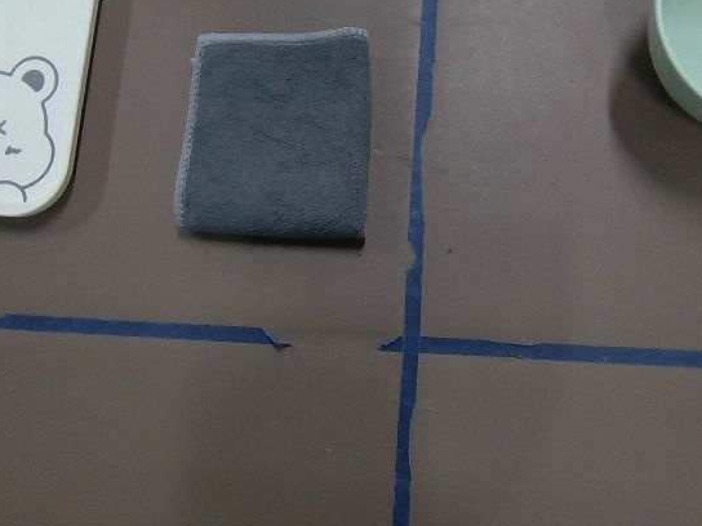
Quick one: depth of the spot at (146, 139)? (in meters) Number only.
0.389

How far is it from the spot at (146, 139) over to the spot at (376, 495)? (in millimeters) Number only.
264

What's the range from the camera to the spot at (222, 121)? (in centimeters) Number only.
37.5

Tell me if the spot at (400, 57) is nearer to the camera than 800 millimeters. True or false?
true

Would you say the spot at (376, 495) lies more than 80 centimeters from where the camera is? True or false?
false

